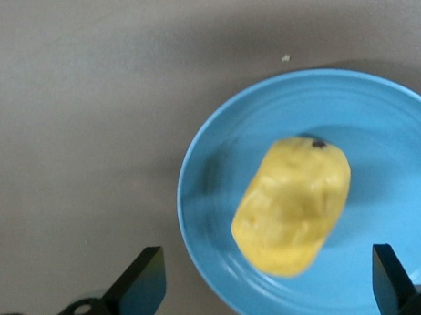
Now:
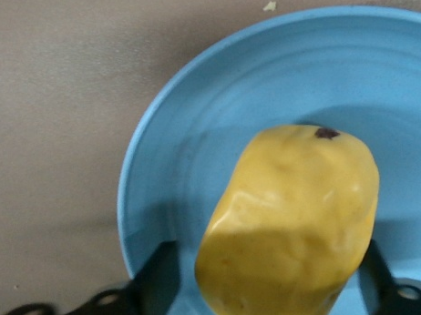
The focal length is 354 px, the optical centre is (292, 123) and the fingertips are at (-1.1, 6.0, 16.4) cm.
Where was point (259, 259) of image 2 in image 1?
[275, 218]
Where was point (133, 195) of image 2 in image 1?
[188, 175]
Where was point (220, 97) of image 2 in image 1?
[250, 116]
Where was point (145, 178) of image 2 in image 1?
[197, 164]
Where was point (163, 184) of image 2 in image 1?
[207, 169]
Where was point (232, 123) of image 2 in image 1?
[256, 132]
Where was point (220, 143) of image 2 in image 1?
[248, 143]
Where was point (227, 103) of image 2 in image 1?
[254, 119]
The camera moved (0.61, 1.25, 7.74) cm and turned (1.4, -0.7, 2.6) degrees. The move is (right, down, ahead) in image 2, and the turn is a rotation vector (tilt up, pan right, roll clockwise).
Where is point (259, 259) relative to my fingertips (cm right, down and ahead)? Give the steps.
Same point in image 1: (275, 218)
Lens distortion: small
With the camera's turn undone = (275, 218) rotated by (-1.4, 0.7, -2.6) degrees = (284, 228)
Shift in y = 228 − 259 = -31 px
Pixels from centre = 228 − 123 = 105 px
Depth = (focal length × move down − pixels from centre × move ahead) ÷ shift = (354 × 1.25 − 105 × 7.74) ÷ (-31) = (442.5 − 812.7) ÷ (-31) = -370.2 ÷ (-31) = 11.9 cm
Right of the camera = (x − centre x) × depth ÷ focal length = (259 − 292) × 11.9 ÷ 354 = -1.1 cm
Down from the camera = (y − centre y) × depth ÷ focal length = (259 − 123) × 11.9 ÷ 354 = 4.6 cm
Offset = (right, down, depth) − fingertips = (-1.1, 4.6, 11.9) − (-1.1, 6.0, 16.4) = (0.0, -1.4, -4.5) cm
Between the fingers? no
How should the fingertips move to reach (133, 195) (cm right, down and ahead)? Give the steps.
Same point in image 1: (188, 175)
Lens distortion: small
With the camera's turn undone = (188, 175) rotated by (-1.4, 0.7, -2.6) degrees = (195, 188)
Shift in x = 195 − 133 = 62 px
Pixels from centre = 195 − 292 = -97 px
Depth = (focal length × move right − pixels from centre × move ahead) ÷ shift = (354 × 0.61 − (-97) × 7.74) ÷ 62 = (215.94 − (-750.78)) ÷ 62 = 966.72 ÷ 62 = 15.6 cm
Right of the camera = (x − centre x) × depth ÷ focal length = (133 − 292) × 15.6 ÷ 354 = -7.0 cm
Down from the camera = (y − centre y) × depth ÷ focal length = (195 − 123) × 15.6 ÷ 354 = 3.2 cm
Offset = (right, down, depth) − fingertips = (-7.0, 3.2, 15.6) − (-1.1, 6.0, 16.4) = (-5.9, -2.8, -0.8) cm
Between the fingers? no
